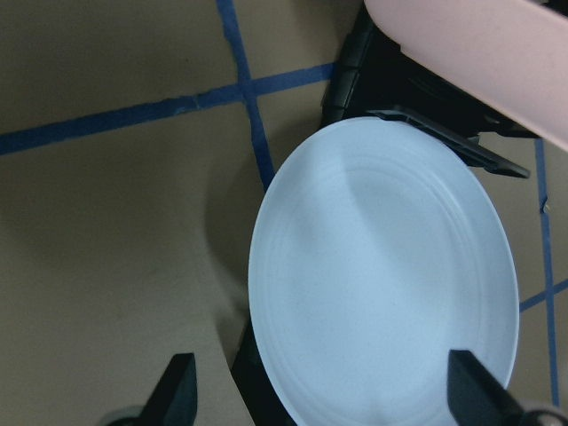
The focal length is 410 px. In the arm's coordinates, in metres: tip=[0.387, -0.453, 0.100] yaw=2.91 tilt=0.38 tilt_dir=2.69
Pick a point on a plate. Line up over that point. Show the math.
Plate: pixel (382, 268)
Spot straight below the gripper: (259, 295)
Gap right in the picture ≈ 0.088 m
Gap up in the picture ≈ 0.000 m
Picture right, in the arm's axes = (cos(yaw), sin(yaw)) = (cos(2.91), sin(2.91)) = (-0.973, 0.230)
Picture up, in the arm's axes = (-sin(yaw), cos(yaw)) = (-0.230, -0.973)
Move = gap right · picture right + gap up · picture up = 0.088 · (-0.973, 0.230) + 0.000 · (-0.230, -0.973) = (-0.086, 0.020) m
Goal = tip + move = (0.387, -0.453) + (-0.086, 0.020) = (0.301, -0.433) m
Length of the move = √((-0.086)² + 0.020²) = 0.088 m
Lined up before the move (within 0.02 m)? 0.088 ≥ 0.02, so no
